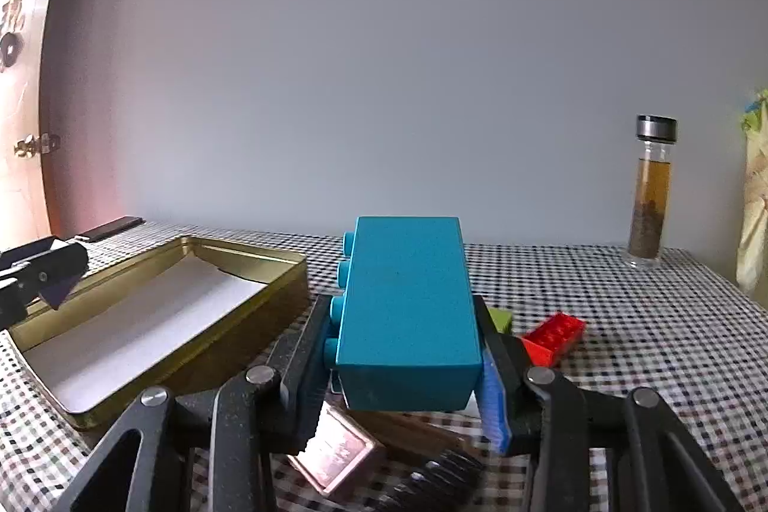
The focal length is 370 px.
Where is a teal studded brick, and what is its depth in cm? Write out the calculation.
Location: (408, 307)
Edge pixels: (342, 313), (474, 313)
Size in pixels = 474 - 342 = 132 px
Real size ≈ 3.7 cm
Depth = focal length * real size / size in pixels = 370 * 3.7 / 132 = 10.4 cm
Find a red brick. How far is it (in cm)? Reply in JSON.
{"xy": [554, 336], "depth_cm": 27.0}
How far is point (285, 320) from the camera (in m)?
0.328
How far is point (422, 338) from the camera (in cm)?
9.3
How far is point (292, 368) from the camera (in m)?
0.079
